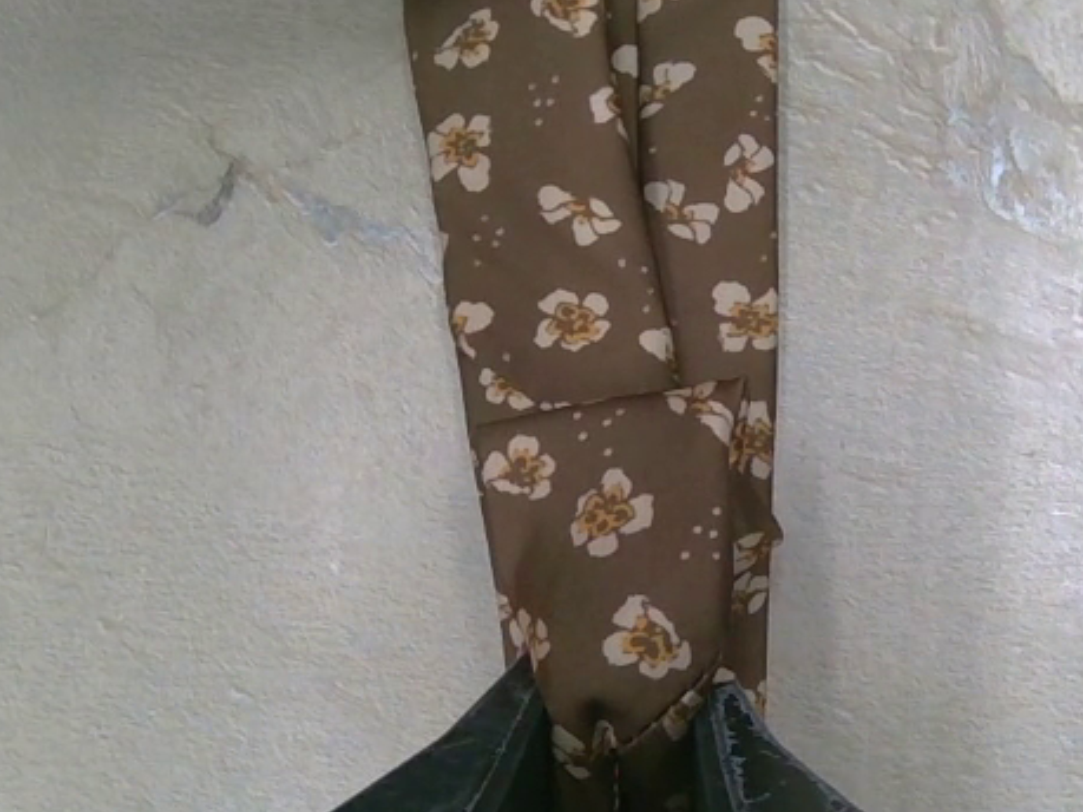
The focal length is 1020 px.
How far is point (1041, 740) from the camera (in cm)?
15.3
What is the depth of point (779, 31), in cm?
16.3
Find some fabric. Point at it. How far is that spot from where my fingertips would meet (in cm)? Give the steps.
Where the fingertips would meet: at (628, 678), depth ~ 14.8 cm
Fabric: at (593, 43), depth ~ 15.1 cm
Ahead = object depth - fingertip depth = 15.1 - 14.8 = 0.3 cm
Right of the fingertips ~ -0.5 cm
Down from the fingertips ~ -9.4 cm
Distance = sqrt(ahead**2 + right**2 + down**2) = sqrt(0.3**2 + (-0.5)**2 + (-9.4)**2) = 9.4 cm
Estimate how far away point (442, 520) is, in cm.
16.0
